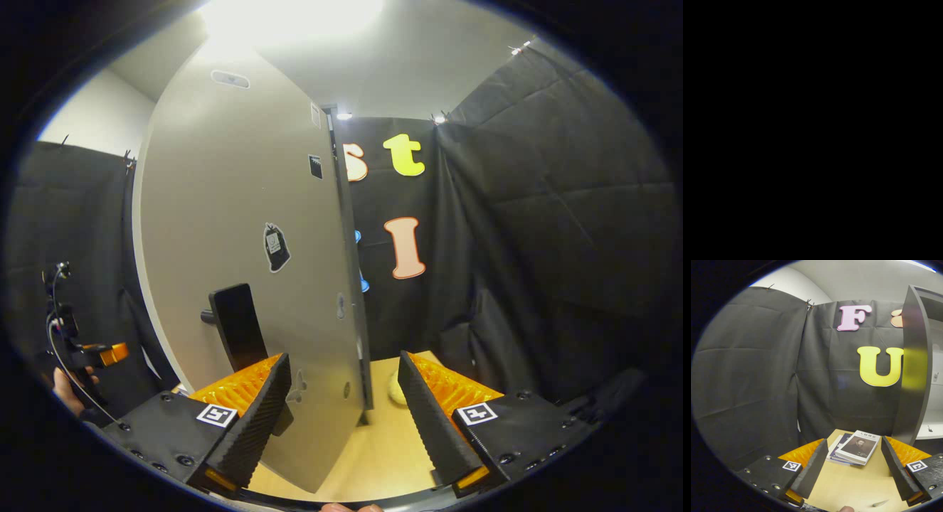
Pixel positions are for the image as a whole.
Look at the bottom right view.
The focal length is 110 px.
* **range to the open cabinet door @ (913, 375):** 0.284 m
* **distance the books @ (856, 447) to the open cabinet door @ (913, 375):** 0.509 m
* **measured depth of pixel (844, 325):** 0.827 m
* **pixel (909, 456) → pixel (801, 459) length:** 0.111 m
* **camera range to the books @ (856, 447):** 0.499 m
